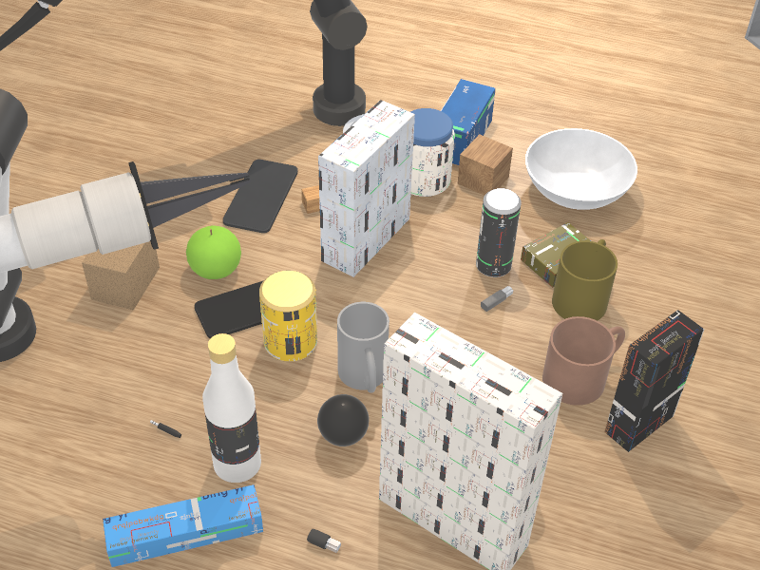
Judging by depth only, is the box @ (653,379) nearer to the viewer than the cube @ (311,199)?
Yep.
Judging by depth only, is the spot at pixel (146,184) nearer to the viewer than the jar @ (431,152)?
Yep.
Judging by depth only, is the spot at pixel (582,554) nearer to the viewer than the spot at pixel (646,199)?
Yep.
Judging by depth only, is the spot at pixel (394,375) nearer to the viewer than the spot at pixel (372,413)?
Yep.
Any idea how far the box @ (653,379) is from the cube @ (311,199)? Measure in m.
0.62m.
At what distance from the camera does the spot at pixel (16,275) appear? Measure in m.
1.47m.
